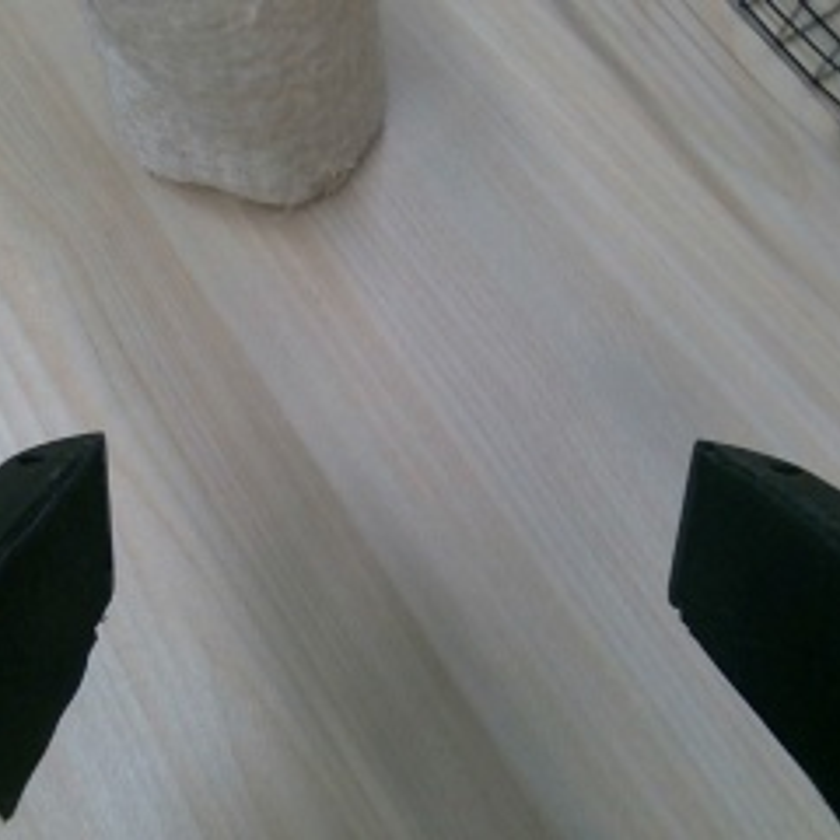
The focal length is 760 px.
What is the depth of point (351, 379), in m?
0.171
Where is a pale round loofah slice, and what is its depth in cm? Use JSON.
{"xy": [243, 78], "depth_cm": 14.0}
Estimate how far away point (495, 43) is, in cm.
19.0
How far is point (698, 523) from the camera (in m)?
0.092
